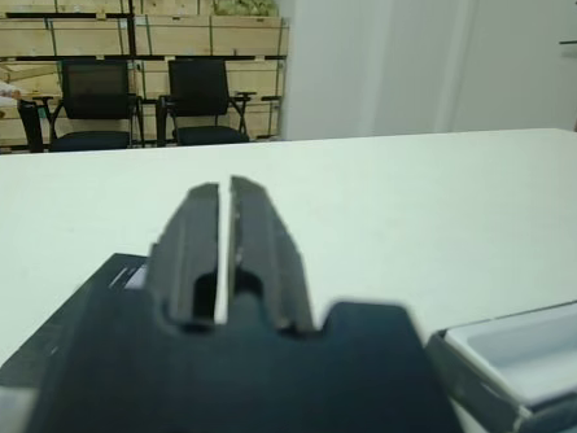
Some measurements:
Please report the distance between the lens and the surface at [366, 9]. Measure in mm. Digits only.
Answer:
2733
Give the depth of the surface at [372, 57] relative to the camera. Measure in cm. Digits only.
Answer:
285
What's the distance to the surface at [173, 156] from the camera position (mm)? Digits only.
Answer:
569
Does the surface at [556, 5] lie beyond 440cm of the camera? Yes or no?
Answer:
No
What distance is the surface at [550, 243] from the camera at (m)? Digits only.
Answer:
0.36
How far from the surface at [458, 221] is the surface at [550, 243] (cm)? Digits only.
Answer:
7
